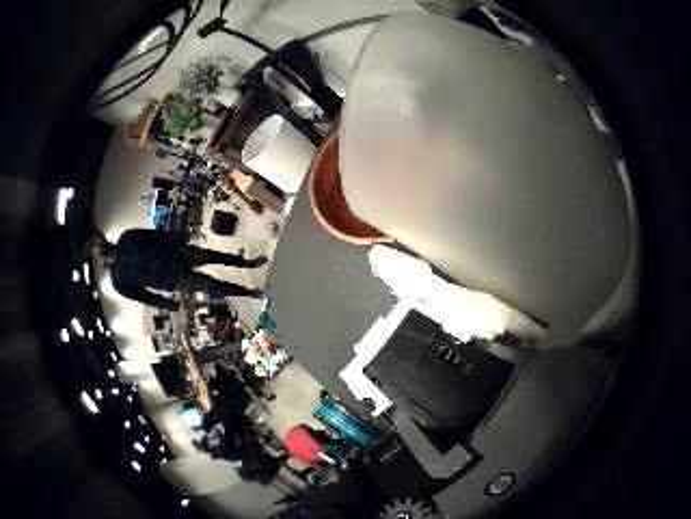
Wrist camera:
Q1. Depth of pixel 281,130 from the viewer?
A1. 56.5cm

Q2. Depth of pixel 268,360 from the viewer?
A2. 119.2cm

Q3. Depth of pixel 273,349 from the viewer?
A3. 118.6cm

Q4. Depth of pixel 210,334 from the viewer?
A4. 218.5cm

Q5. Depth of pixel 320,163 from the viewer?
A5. 23.1cm

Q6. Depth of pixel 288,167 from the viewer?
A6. 68.3cm

